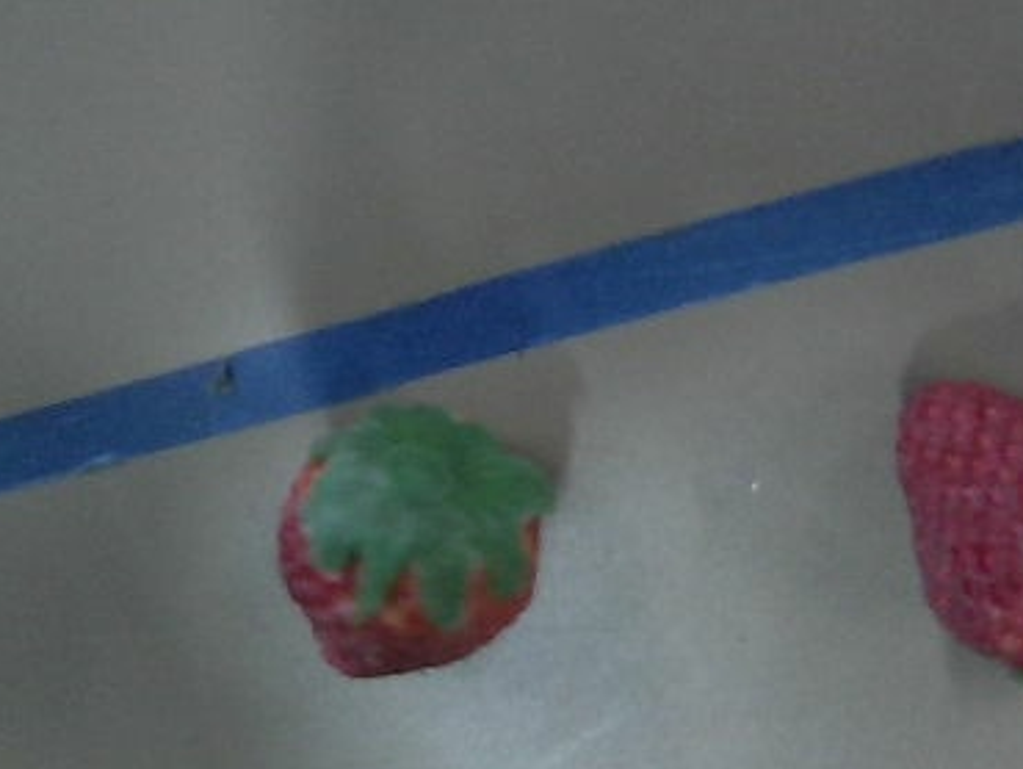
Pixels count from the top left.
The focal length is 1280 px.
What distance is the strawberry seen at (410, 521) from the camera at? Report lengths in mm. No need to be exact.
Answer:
Estimated at 142 millimetres.
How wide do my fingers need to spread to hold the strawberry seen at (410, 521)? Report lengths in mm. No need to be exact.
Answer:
Around 30 millimetres across.
